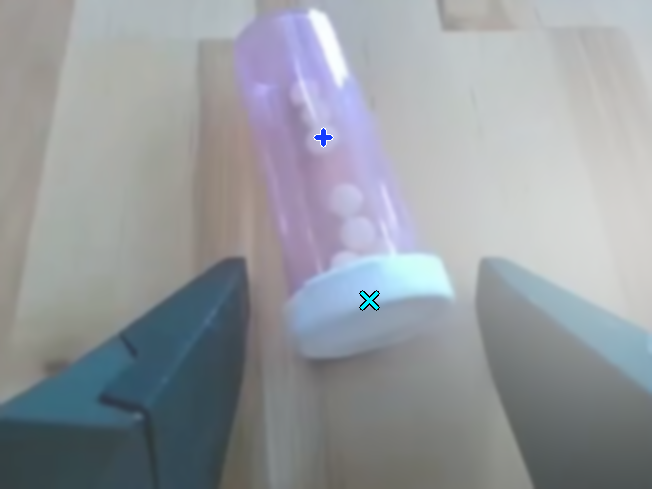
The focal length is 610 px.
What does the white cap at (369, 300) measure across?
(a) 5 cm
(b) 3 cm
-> b
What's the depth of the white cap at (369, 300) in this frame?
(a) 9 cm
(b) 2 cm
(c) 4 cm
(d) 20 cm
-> a
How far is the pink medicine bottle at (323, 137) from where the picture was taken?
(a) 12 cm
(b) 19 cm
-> a
